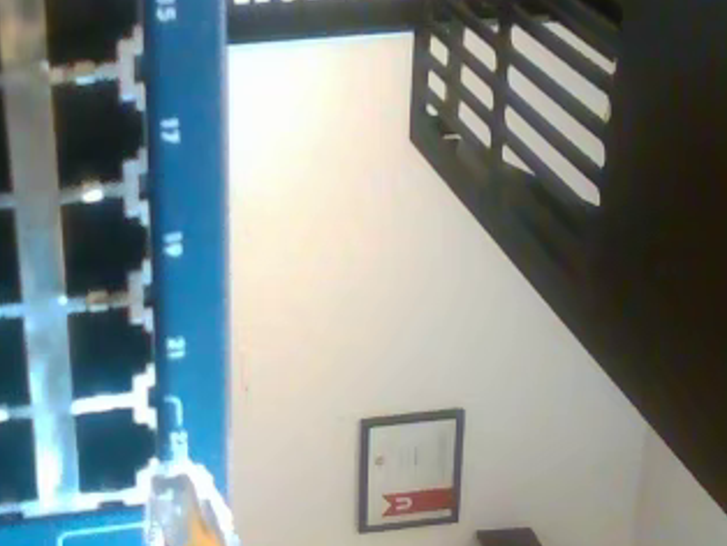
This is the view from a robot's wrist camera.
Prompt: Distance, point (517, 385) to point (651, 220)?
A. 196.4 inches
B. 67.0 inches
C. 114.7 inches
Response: C

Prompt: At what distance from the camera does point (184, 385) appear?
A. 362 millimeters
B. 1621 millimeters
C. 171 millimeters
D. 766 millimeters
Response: C

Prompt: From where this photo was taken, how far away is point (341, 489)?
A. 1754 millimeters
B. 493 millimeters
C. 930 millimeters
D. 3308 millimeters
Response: D

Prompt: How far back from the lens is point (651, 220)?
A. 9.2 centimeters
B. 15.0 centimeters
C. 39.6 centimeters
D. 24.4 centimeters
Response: C

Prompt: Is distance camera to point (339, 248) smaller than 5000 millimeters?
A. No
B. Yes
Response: B

